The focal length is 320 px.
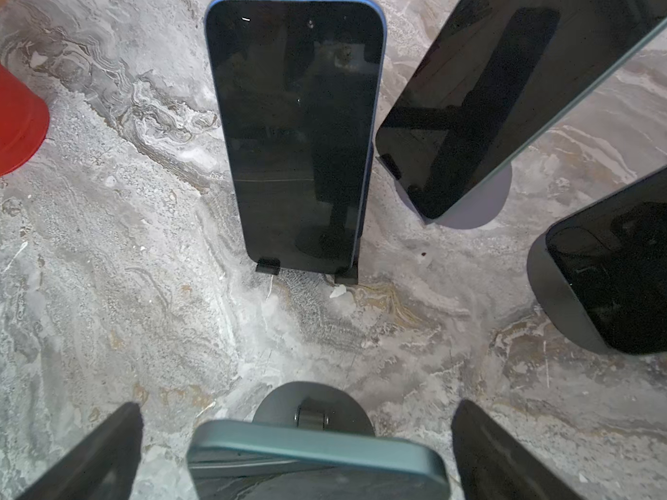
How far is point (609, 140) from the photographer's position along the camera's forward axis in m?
0.267

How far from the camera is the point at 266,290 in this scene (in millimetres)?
235

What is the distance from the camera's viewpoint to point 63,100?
0.284m

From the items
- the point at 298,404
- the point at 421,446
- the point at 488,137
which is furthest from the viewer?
the point at 298,404

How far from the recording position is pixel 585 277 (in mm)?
190

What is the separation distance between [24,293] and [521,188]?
39.5 centimetres

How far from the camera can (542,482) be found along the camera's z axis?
2.74 inches

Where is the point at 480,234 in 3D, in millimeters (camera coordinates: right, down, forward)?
(104, -11, 247)

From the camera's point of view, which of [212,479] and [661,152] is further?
[661,152]

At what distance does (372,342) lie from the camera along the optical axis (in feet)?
0.743

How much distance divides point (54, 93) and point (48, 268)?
17.5cm

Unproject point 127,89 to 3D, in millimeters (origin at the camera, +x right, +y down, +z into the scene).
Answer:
(-201, -146, 286)

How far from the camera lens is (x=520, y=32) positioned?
5.78 inches

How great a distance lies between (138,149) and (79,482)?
0.891 feet

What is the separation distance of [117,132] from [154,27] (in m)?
0.122

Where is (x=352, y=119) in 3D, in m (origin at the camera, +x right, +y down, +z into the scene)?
(0.007, -0.053, 0.139)

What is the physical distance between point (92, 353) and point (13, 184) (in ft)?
0.573

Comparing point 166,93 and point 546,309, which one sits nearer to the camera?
point 546,309

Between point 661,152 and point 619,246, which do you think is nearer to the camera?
point 619,246

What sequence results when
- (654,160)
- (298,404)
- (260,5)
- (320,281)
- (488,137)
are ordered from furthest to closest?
(654,160) > (320,281) > (298,404) > (488,137) > (260,5)

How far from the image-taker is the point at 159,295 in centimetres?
23.4

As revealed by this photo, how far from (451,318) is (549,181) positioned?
4.87 inches

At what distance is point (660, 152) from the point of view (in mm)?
263
